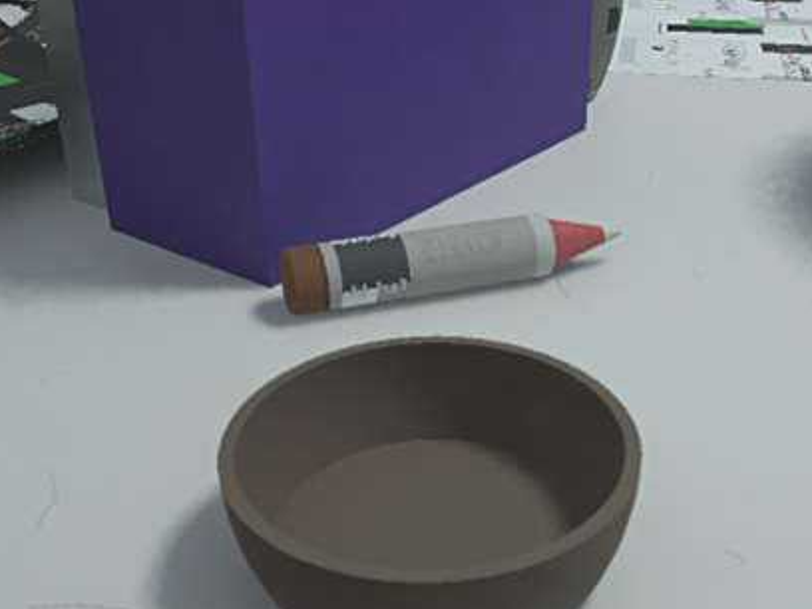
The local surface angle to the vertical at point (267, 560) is 6°.
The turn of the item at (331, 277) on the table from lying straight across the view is 17°.
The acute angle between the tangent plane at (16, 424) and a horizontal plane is 0°.
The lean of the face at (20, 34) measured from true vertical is 65°.
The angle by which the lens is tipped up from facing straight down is 63°.
